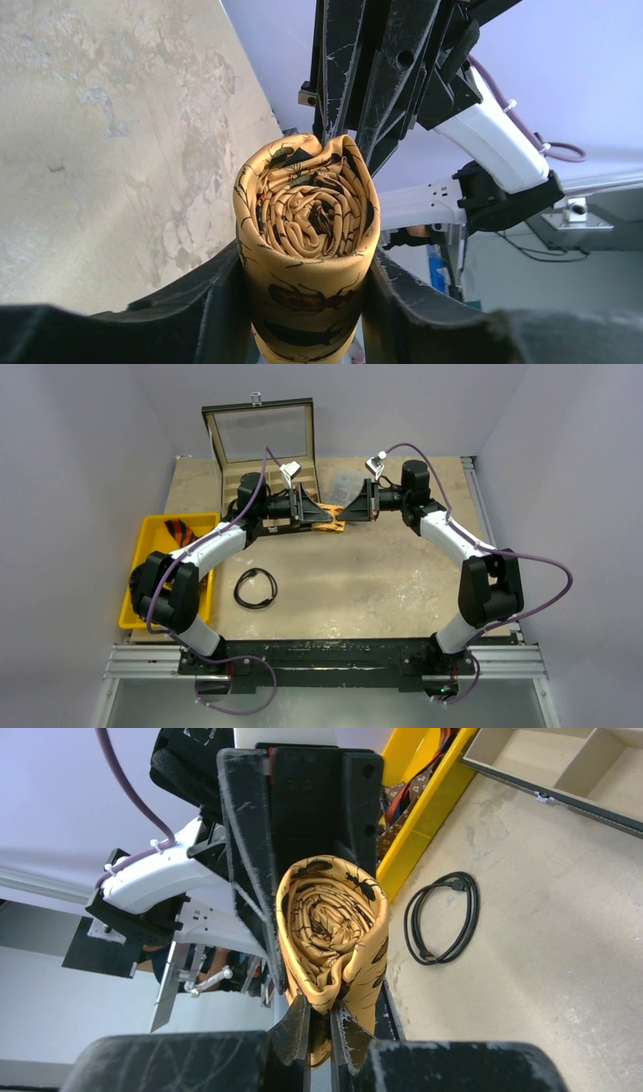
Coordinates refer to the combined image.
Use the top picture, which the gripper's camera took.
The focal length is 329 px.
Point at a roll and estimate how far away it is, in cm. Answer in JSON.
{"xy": [307, 219], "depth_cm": 11.6}
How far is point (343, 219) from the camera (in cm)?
11.5
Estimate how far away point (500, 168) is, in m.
0.38
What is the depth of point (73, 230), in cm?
28.8
